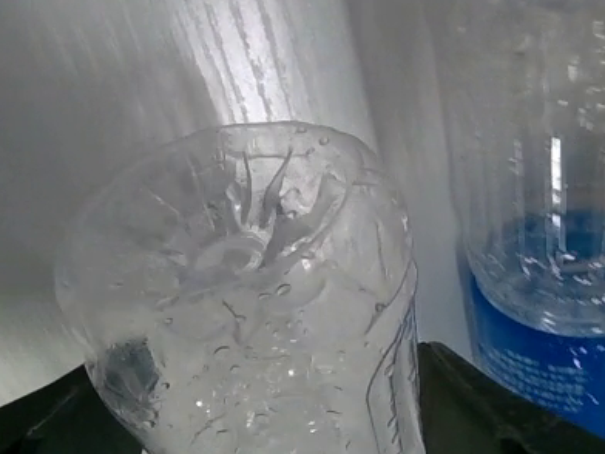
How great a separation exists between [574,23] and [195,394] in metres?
0.156

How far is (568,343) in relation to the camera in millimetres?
165

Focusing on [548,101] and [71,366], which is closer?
[71,366]

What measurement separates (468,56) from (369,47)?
0.033 metres

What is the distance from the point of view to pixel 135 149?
141 millimetres

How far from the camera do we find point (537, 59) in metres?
0.187

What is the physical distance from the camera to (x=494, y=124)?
0.189 metres

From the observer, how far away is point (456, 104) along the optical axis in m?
0.179

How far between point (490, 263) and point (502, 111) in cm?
4.7

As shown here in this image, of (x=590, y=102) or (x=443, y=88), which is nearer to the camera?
(x=443, y=88)

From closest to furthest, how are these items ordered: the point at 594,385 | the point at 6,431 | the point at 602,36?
the point at 6,431 < the point at 594,385 < the point at 602,36

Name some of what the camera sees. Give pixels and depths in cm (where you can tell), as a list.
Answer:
- table [256,44]: 14.5 cm
- clear bottle [256,383]

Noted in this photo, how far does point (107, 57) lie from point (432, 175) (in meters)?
0.100

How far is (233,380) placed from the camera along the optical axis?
0.123m

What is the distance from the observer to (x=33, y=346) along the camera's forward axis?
149 millimetres

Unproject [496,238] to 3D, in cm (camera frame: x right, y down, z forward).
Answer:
(6.5, 0.4, 20.1)

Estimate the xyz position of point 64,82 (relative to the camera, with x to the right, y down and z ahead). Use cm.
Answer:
(-5.0, -3.0, 12.9)

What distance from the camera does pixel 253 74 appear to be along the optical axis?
147 mm
